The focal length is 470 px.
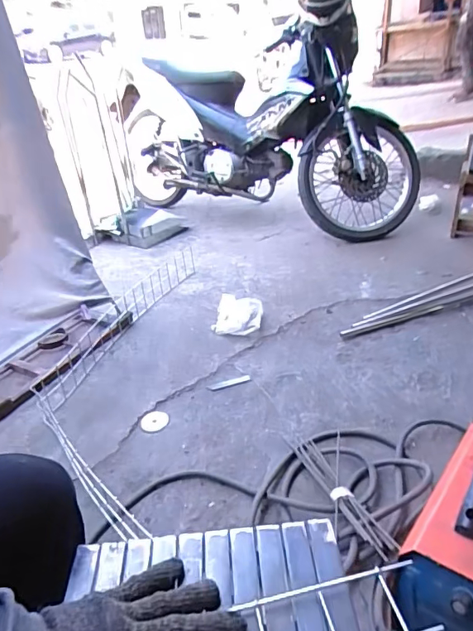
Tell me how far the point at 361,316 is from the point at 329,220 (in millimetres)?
744

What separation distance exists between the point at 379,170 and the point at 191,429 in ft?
4.749

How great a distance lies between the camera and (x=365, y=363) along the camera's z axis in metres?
1.336

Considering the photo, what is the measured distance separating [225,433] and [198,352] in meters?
0.366

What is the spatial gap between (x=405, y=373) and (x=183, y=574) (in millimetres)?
989

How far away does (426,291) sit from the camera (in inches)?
60.60

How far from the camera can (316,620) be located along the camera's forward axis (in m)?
0.394

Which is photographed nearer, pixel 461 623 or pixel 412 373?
pixel 461 623

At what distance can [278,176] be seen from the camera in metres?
2.258

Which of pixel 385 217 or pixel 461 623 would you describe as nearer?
pixel 461 623

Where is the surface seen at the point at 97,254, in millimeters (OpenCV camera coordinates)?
(-651, -286, 2189)

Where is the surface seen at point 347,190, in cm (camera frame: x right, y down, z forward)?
(48.3, -54.0, 202.2)

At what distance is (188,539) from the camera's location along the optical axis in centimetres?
46.3

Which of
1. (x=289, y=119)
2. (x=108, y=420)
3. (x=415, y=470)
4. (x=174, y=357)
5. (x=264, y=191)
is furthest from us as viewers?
(x=264, y=191)

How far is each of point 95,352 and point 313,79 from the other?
4.555ft

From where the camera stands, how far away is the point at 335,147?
1927 millimetres

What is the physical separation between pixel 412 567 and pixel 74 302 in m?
1.205

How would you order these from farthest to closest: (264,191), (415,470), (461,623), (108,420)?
(264,191) > (108,420) > (415,470) > (461,623)

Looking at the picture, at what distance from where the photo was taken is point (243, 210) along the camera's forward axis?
2.597m

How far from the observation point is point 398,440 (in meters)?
1.054

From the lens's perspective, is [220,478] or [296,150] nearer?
[220,478]

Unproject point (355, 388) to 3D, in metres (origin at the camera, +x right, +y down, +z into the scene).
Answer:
(0.319, 0.195, 1.243)

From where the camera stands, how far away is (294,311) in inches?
62.52
